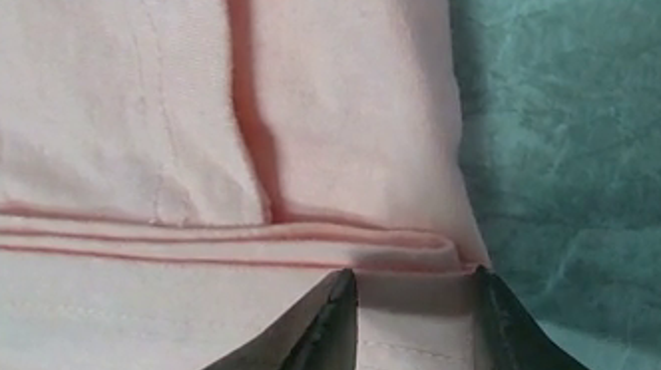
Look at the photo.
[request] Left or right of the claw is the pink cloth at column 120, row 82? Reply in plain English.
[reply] With the gripper as reference, the pink cloth at column 120, row 82 sits to the left.
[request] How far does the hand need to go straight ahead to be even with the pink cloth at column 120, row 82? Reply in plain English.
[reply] Depth-wise, along the approach, the pink cloth at column 120, row 82 lies in front of the fingers by 3.7 cm.
